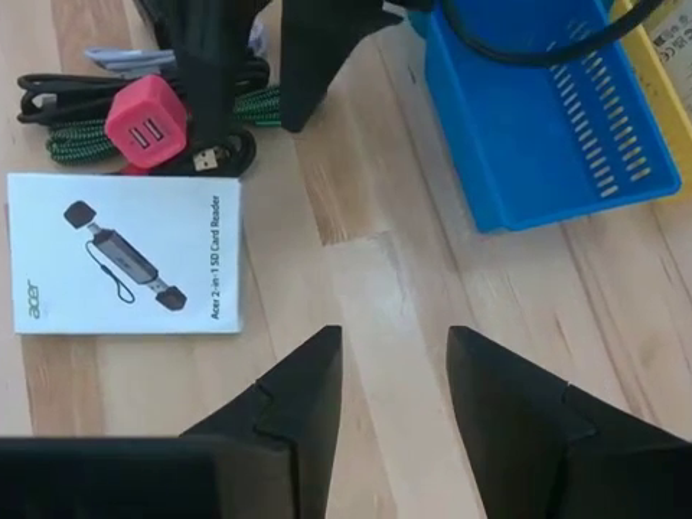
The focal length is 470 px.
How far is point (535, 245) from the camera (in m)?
0.31
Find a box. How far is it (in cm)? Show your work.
Pixel: (127, 240)
Endpoints: (12, 253), (238, 253)
Size in pixels = 238 − 12 = 226 px
Actual size ≈ 11.5 cm
Depth = focal length × actual size ÷ size in pixels = 470 × 11.5 ÷ 226 = 23.9 cm
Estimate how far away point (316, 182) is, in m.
0.30
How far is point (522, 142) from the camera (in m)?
0.32
